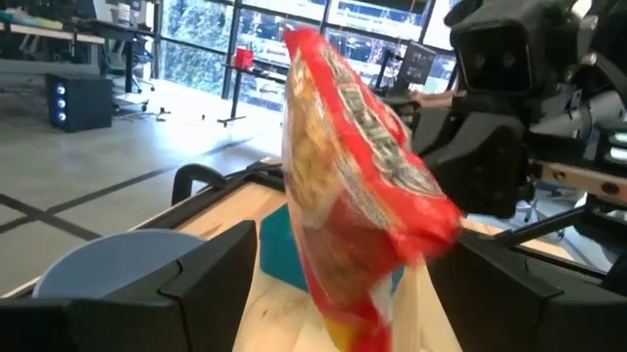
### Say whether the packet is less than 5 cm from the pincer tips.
yes

